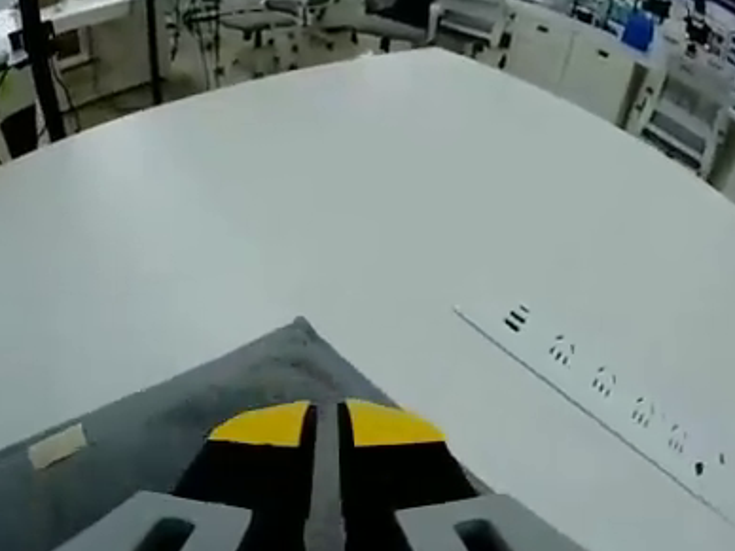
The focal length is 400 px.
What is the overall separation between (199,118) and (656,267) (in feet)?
1.82

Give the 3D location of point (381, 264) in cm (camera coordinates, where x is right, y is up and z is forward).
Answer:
(1.1, 0.8, 30.1)

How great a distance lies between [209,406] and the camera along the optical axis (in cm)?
20.3

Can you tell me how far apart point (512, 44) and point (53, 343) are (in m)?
2.64

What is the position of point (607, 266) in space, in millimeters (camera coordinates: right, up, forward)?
(231, 2, 336)

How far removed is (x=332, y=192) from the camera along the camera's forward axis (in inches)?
13.96

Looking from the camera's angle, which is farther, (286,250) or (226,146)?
(226,146)

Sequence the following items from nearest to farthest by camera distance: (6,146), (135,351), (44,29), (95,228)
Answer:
(135,351) < (95,228) < (44,29) < (6,146)

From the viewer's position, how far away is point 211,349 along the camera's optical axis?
0.23m

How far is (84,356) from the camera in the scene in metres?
0.20

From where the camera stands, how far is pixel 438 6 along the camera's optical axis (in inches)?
75.57

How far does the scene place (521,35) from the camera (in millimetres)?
2006

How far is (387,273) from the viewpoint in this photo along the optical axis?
0.29 metres

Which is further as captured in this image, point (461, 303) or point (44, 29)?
point (44, 29)

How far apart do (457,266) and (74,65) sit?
3.36m

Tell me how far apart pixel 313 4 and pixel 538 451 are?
3.39m

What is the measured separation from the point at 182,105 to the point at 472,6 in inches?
92.15

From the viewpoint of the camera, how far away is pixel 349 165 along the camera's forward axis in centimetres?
39.0

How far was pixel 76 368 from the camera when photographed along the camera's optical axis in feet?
0.64

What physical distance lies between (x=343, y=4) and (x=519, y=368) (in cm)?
306.6

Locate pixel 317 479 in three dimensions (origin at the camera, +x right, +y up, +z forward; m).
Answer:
(-0.022, -0.106, 0.185)

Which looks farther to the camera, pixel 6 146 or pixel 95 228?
pixel 6 146

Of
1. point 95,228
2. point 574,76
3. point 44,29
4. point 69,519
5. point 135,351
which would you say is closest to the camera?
point 69,519
